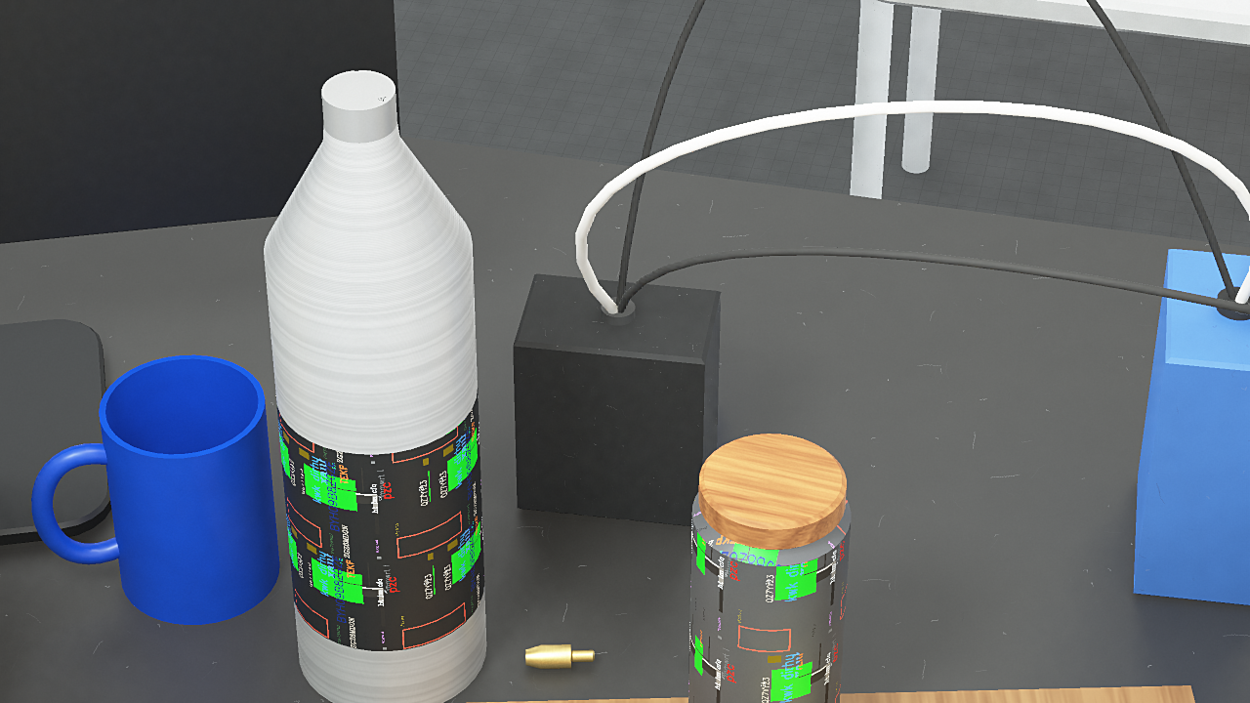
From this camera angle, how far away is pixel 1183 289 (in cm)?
142.2

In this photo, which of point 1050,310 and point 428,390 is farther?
point 1050,310

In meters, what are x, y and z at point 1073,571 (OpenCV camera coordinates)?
(0.217, 0.106, 1.482)

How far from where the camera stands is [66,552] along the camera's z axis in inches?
56.82

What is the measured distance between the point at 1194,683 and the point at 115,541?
0.510 meters

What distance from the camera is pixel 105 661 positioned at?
4.698ft

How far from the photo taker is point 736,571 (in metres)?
1.300

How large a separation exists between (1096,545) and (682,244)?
0.319 m

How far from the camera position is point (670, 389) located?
145.5 cm

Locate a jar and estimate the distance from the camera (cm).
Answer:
(769, 573), 129.6 cm

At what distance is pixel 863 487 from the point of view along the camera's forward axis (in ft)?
5.025

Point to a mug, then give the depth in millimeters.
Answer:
(179,504), 1406 millimeters

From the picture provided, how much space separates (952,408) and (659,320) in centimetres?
19.6

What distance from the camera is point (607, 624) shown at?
145.2cm

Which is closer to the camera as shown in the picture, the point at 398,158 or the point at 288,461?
the point at 398,158

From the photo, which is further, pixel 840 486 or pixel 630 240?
pixel 630 240

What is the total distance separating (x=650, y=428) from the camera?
4.827 feet

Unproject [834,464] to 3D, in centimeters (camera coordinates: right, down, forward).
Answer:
(9.0, 4.8, 131.5)

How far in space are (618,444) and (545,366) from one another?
5.6 centimetres
